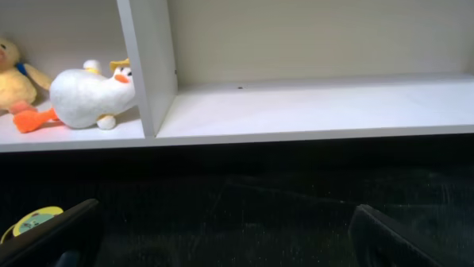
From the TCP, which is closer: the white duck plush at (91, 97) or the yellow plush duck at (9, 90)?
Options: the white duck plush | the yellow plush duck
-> the white duck plush
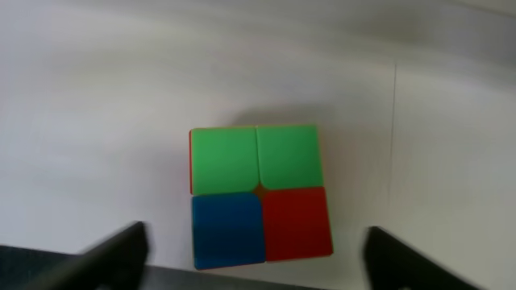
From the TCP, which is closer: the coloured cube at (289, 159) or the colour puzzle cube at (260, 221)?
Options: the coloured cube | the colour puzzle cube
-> the colour puzzle cube
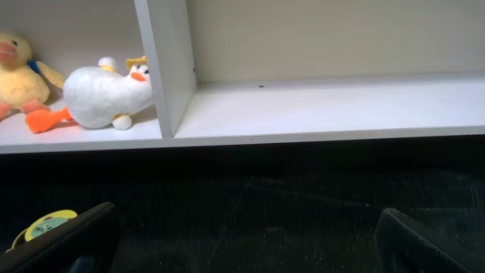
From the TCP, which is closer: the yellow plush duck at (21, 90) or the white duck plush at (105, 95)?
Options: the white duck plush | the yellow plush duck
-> the white duck plush
